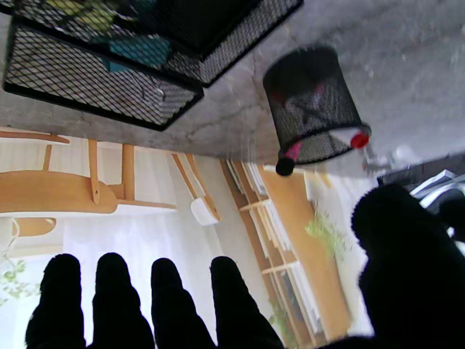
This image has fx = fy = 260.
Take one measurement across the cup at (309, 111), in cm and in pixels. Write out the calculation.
True size ≈ 12.7 cm
Edge pixels: (288, 53), (327, 159)
Size in pixels = sqrt((327 - 288)^2 + (159 - 53)^2) = 113 px
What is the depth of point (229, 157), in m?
0.52
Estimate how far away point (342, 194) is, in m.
0.72
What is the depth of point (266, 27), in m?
0.24
